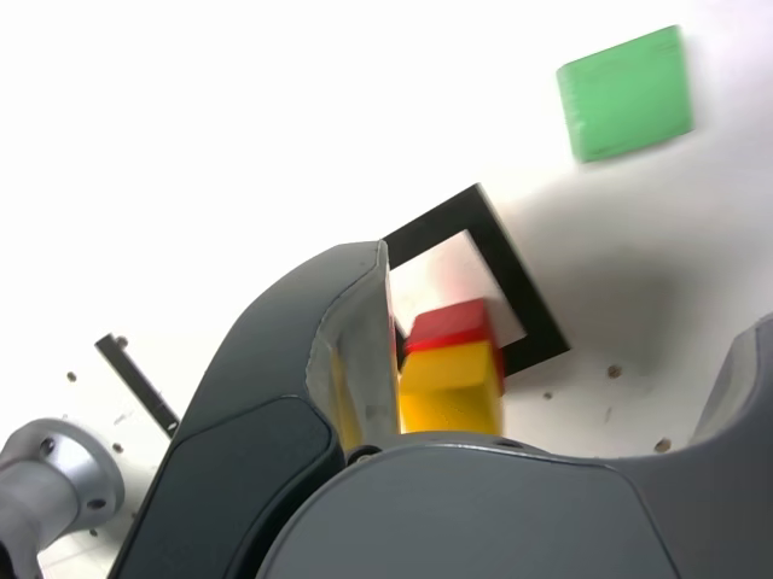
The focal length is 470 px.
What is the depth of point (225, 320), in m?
0.307
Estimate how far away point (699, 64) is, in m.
0.205
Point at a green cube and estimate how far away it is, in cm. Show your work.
Position in the image: (623, 93)
Opposite edges: (611, 48), (644, 146)
Size in pixels = √((644 - 611)² + (146 - 48)²) = 103 px
Real size ≈ 4.0 cm
Distance = focal length · real size / size in pixels = 470 · 4.0 / 103 = 18.3 cm
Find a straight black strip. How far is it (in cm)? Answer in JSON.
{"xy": [109, 349], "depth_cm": 33.8}
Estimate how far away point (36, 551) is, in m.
0.339
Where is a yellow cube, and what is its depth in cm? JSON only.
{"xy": [449, 391], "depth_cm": 19.9}
